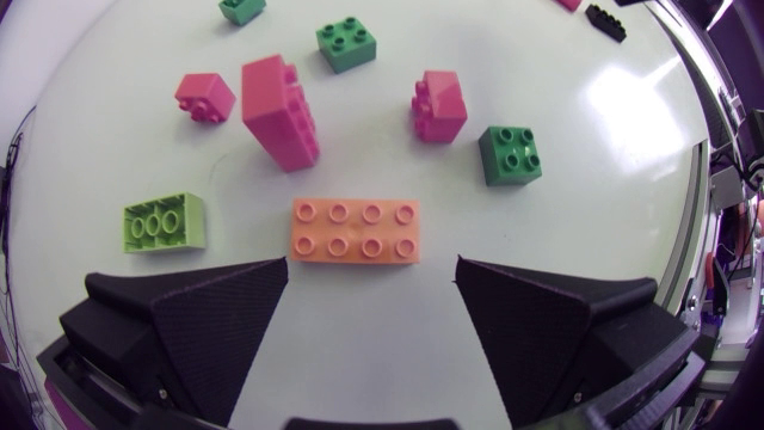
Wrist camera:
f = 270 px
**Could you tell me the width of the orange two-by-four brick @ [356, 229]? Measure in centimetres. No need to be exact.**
Approx. 3 centimetres

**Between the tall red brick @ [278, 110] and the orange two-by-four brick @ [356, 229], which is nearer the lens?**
The tall red brick

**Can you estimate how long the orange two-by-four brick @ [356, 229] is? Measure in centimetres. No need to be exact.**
Approx. 6 centimetres

